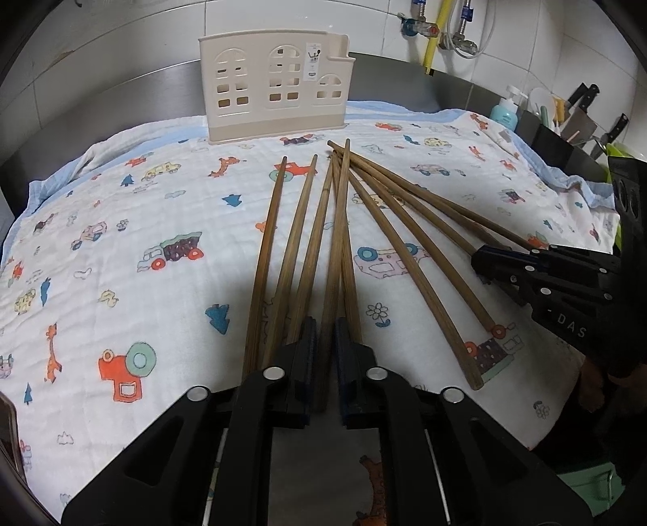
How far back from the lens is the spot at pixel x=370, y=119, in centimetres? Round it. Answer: 37
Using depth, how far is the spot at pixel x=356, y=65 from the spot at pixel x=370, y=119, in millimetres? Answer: 124
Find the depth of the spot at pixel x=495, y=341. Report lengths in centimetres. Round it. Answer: 13
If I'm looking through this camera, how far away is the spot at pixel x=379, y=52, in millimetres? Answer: 359
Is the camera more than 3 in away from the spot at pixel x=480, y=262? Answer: Yes.
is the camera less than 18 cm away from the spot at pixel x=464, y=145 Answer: No.
